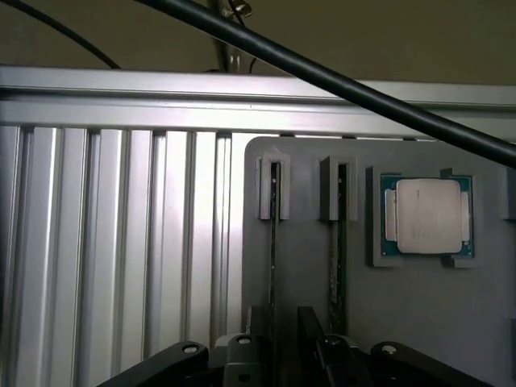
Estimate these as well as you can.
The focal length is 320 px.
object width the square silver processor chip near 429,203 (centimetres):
3.8
